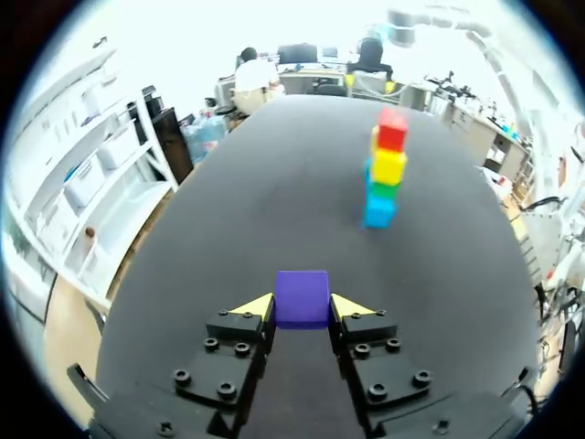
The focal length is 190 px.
(1) How far is the surface at column 338, row 334 from where the picture was taken?
A. 113 mm
B. 54 mm
C. 78 mm
D. 37 mm
Solution: C.
(2) Depth estimate for the surface at column 248, row 147, please.
A. 372 mm
B. 554 mm
Solution: A.
(3) Estimate the distance between the camera and the surface at column 321, row 307.
A. 65 mm
B. 219 mm
C. 98 mm
D. 146 mm
Solution: C.
